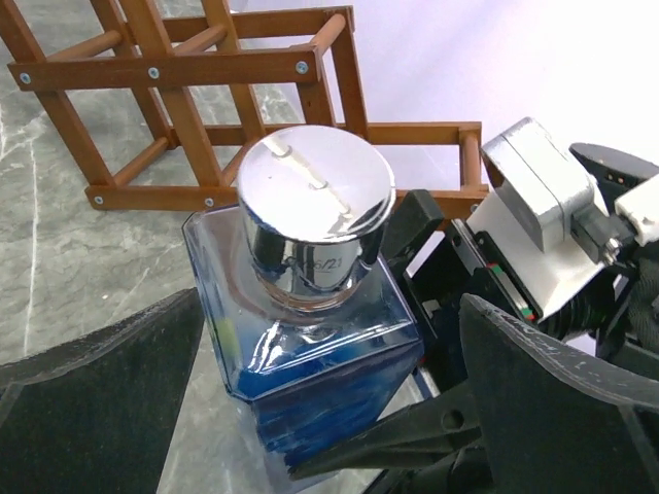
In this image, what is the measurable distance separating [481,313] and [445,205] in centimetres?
21.1

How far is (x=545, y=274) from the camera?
18.7cm

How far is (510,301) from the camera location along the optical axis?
0.189 m

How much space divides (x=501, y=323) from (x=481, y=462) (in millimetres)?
267

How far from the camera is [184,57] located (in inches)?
11.63

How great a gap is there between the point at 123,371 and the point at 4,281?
0.293 metres

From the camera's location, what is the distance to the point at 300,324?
0.435 ft

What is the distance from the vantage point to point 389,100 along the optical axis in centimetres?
65.4

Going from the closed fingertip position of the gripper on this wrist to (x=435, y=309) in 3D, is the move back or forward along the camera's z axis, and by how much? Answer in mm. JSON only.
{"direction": "forward", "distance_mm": 85}

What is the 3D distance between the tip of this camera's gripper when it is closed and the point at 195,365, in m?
0.260

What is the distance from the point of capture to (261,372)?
0.418 ft

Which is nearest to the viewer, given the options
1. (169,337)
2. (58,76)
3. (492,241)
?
(169,337)

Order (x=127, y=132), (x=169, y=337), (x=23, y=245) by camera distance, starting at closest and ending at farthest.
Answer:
(x=169, y=337) < (x=23, y=245) < (x=127, y=132)

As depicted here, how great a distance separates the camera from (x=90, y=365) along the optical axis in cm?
8.6

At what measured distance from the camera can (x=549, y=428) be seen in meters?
0.080

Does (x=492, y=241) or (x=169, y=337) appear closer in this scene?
(x=169, y=337)

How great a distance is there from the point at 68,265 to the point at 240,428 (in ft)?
0.617

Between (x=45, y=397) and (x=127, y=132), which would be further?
(x=127, y=132)

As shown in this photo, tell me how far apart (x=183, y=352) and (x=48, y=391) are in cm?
6.0

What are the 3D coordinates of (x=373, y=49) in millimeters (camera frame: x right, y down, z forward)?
(65, -291, 653)

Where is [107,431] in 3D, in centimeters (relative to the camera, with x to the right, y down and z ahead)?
(-4.5, 3.8, 9.1)

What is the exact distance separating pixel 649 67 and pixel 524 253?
0.421 m

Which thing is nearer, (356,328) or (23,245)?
(356,328)

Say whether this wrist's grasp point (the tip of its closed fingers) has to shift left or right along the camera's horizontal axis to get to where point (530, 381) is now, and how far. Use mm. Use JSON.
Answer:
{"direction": "right", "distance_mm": 40}

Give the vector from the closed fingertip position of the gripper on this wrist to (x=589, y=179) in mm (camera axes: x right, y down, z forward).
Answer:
(96, -44, 12)

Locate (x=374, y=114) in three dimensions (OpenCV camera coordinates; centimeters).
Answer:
(6.9, -20.1, 67.3)

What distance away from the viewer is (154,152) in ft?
1.487
